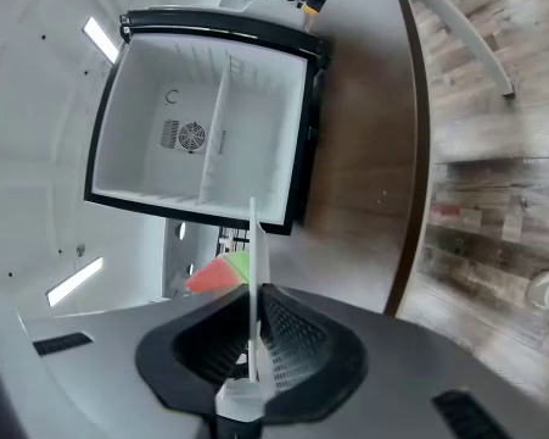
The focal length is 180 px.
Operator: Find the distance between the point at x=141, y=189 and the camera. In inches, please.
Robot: ~18.7 inches
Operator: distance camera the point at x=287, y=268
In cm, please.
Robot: ~46.4 centimeters
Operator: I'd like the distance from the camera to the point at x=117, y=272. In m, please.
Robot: ~3.245 meters
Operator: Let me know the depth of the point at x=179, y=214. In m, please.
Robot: ~0.338 meters
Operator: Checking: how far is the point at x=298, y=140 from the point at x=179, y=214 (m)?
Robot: ~0.288 meters
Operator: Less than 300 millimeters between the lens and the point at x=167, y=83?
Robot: no
